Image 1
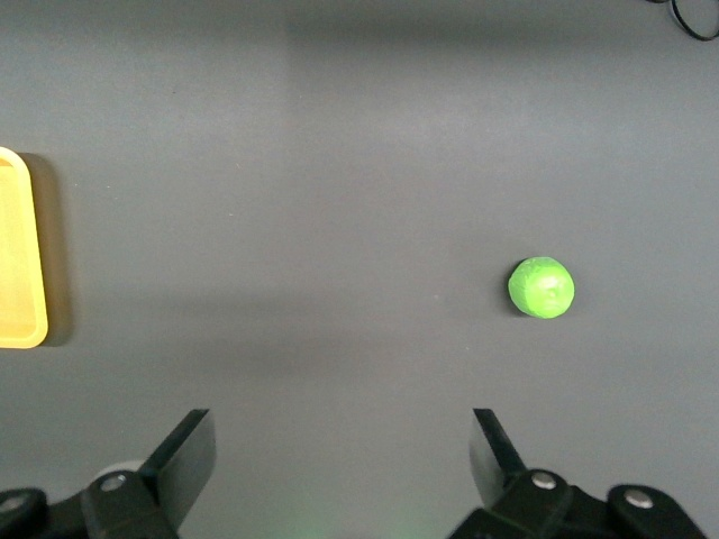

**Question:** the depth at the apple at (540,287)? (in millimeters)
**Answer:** 510 mm.

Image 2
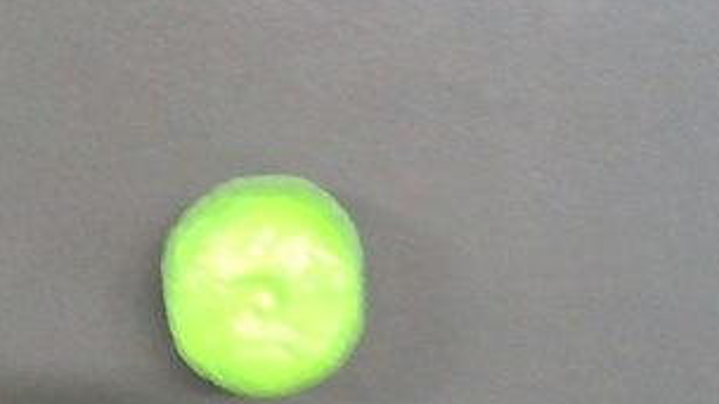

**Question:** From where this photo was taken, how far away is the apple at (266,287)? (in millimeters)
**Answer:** 275 mm.

